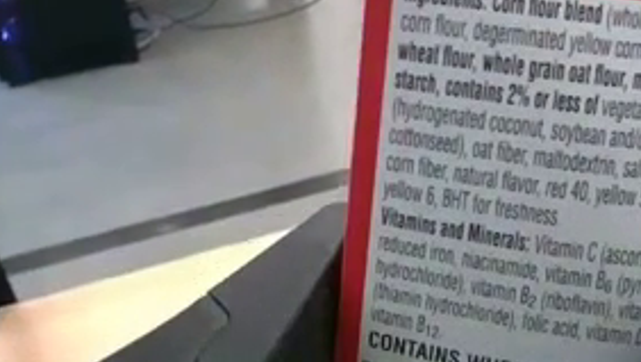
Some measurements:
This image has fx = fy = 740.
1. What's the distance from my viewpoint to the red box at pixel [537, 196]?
7.6 centimetres
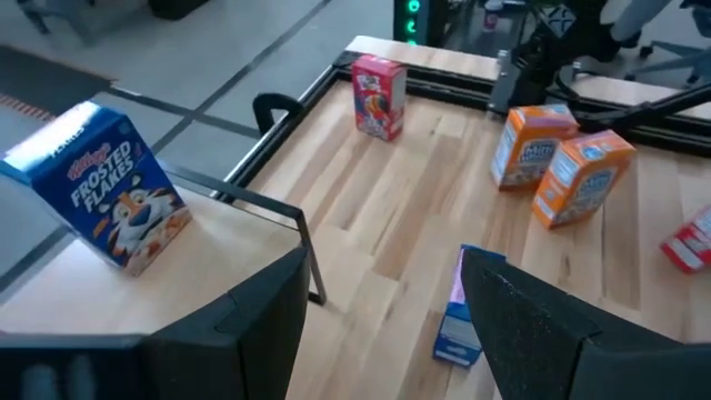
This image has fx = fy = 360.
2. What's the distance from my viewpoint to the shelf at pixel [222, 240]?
32.0 centimetres
